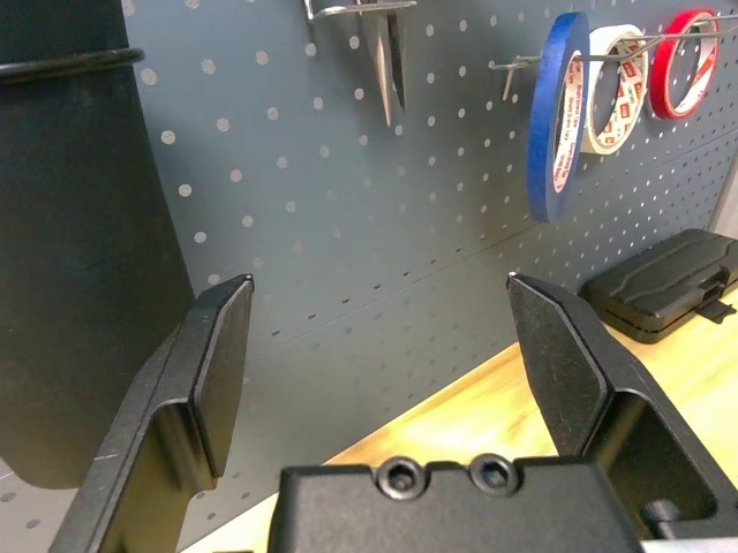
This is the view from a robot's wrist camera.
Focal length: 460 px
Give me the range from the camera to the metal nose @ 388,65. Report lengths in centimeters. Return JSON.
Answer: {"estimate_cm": 22.9}
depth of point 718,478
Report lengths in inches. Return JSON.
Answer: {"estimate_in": 2.6}
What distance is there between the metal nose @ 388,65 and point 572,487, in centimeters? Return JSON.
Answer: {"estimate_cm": 21.7}
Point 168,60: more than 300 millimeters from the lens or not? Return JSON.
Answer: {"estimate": false}
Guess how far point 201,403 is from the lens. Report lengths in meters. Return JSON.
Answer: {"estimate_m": 0.079}
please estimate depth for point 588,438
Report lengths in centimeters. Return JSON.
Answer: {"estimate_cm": 8.8}
